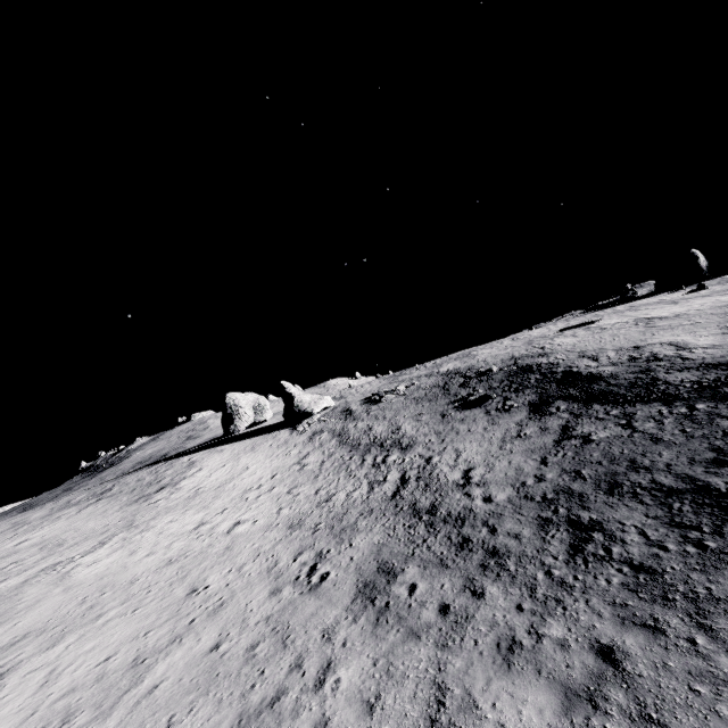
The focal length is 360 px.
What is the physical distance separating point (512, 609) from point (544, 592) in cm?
96

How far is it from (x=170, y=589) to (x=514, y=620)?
15686 mm

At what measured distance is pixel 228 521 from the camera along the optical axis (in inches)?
966

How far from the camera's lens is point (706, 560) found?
8.25 m

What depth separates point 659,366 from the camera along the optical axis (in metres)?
24.9

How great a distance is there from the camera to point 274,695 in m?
8.73

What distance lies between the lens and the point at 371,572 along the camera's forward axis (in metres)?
13.7

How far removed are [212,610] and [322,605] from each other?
4968 mm

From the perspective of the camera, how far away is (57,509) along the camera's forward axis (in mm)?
36531

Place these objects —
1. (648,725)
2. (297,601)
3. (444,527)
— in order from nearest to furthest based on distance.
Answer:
(648,725)
(297,601)
(444,527)

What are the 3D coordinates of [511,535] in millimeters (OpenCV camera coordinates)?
(5220, 6066, 12898)

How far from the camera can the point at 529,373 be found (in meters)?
35.5

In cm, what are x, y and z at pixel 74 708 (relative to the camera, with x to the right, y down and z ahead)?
(-813, 967, 1023)

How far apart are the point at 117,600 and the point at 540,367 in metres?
36.0

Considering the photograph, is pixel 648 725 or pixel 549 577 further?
pixel 549 577

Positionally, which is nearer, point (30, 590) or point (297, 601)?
point (297, 601)

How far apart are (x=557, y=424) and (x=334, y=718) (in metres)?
20.1

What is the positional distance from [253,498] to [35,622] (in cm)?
1326

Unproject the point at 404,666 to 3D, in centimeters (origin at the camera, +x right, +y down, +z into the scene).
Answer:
(93, 696, 838)

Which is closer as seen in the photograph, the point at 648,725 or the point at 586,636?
the point at 648,725

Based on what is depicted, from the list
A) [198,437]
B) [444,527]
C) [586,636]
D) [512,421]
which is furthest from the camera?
[198,437]

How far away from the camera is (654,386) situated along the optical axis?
71.9 feet

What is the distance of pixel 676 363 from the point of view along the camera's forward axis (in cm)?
2427
